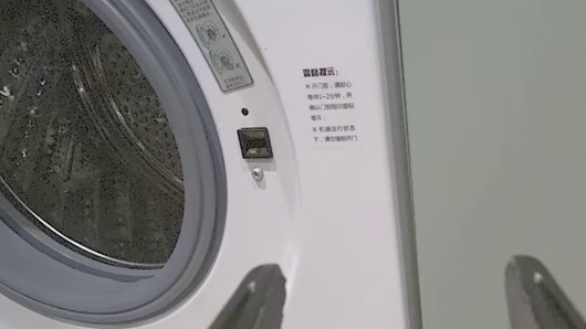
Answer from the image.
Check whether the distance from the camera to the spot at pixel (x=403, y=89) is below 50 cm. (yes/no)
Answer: Yes
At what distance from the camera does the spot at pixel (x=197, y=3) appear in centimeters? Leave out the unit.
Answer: 35.9
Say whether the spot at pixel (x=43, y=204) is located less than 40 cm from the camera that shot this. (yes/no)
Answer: No
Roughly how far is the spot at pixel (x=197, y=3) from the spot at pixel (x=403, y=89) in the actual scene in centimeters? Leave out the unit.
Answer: 13.9
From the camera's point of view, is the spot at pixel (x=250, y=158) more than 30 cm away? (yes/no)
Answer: Yes
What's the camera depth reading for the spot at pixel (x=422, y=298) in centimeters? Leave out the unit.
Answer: 36.3
